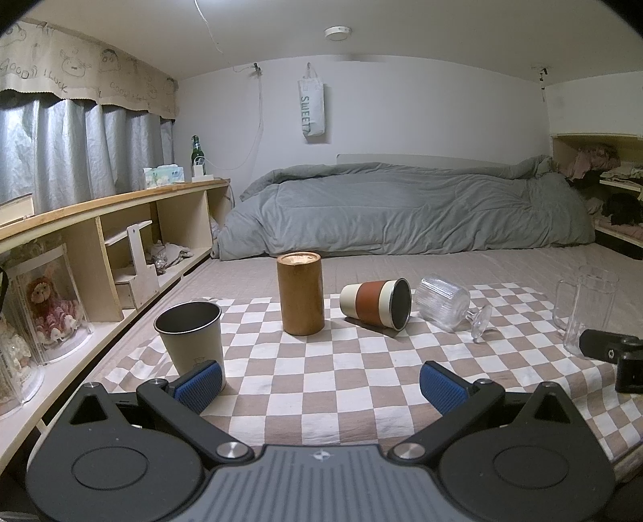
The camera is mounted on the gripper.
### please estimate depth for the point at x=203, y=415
Around 31 cm.

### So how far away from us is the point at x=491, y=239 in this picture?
About 112 cm.

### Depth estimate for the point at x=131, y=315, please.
I'd say 62 cm.

